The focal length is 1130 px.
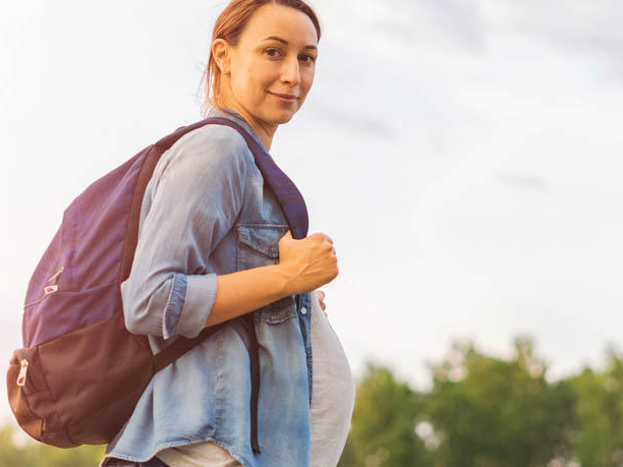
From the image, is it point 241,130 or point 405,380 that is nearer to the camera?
point 241,130

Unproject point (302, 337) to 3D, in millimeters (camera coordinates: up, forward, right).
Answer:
(-283, 3073, -24)

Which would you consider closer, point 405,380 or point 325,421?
point 325,421

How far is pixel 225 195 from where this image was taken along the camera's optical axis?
2.92 meters

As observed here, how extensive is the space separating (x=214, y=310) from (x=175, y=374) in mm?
205

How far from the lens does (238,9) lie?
3265 millimetres

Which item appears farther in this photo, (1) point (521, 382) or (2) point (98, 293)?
(1) point (521, 382)

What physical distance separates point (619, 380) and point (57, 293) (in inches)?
2874

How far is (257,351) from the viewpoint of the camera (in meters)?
2.95

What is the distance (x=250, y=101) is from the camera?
3235 mm

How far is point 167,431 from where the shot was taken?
282 centimetres

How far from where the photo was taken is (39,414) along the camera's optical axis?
296cm

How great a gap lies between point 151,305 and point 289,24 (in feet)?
3.09

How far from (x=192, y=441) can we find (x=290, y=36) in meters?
1.18

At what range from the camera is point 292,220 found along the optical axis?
304 cm

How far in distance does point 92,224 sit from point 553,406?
73.9 meters

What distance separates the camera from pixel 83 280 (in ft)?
9.70

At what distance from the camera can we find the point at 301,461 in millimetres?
2930

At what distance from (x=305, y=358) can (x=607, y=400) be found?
69.8 metres

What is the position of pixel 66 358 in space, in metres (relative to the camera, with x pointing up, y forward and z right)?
(-0.33, 2.90, -0.64)

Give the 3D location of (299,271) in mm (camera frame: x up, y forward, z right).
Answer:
(-97, 2907, -30)
